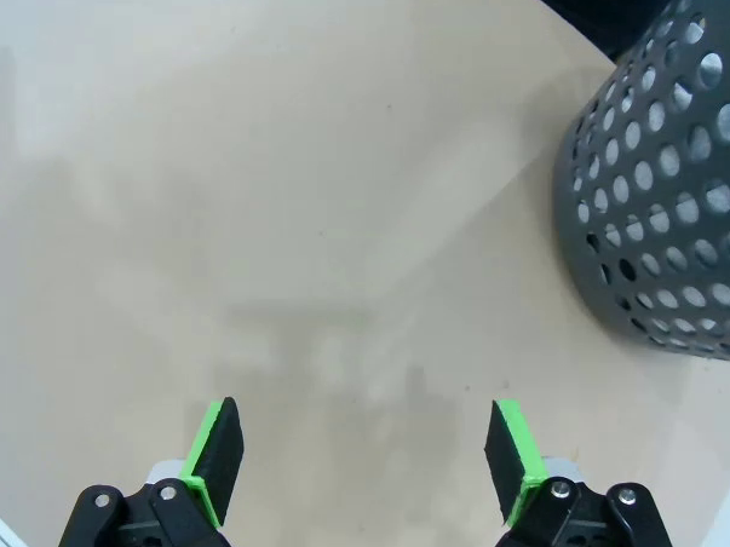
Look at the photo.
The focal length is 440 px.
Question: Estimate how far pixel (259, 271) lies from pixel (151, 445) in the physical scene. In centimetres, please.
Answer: About 11.9 cm.

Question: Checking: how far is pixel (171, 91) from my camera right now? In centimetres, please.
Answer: About 24.9 cm.

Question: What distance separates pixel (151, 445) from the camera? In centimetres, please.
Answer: About 21.6 cm.

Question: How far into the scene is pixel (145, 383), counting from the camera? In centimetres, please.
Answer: About 22.1 cm.

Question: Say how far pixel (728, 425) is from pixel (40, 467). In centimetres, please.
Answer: About 55.2 cm.

